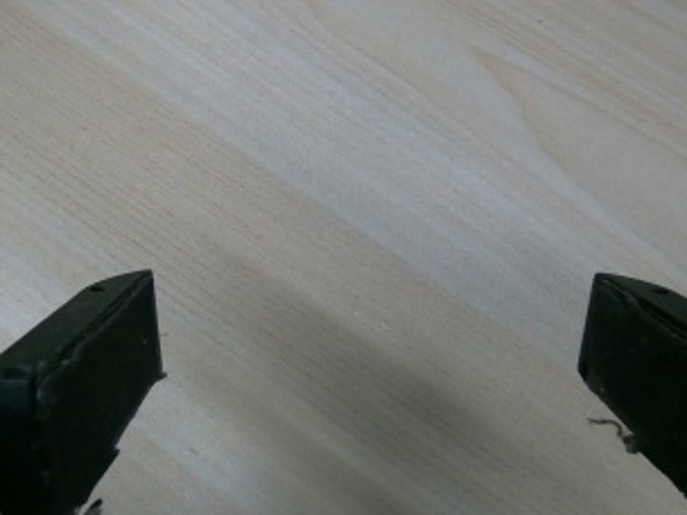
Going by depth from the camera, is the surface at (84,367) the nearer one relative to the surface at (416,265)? Yes.
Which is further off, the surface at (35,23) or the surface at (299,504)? The surface at (35,23), I'd say.
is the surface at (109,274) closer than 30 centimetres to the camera Yes.
